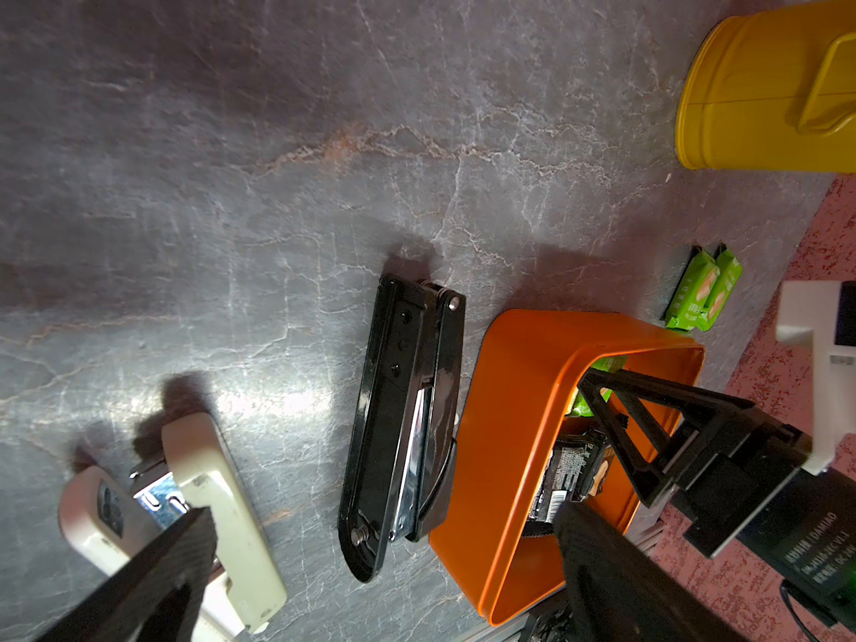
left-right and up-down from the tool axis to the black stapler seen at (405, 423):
0.009 metres to the right, 0.031 metres down
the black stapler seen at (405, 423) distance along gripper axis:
0.070 metres
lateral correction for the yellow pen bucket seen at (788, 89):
Right
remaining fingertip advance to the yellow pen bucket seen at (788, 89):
0.177 metres
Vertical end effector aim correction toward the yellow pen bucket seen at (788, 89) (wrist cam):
Up
